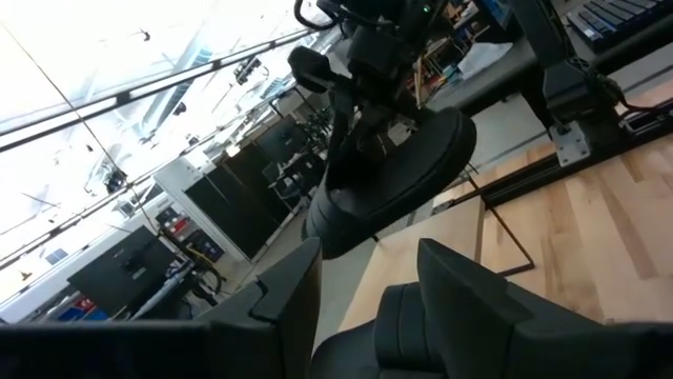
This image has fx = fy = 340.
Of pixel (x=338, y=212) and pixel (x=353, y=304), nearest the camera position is pixel (x=338, y=212).
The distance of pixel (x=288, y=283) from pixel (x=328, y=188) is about 32.4 cm.
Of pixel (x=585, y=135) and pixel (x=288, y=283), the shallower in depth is pixel (x=288, y=283).
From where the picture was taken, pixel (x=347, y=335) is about 39.1 cm away.
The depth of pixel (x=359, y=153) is 37.7 cm.
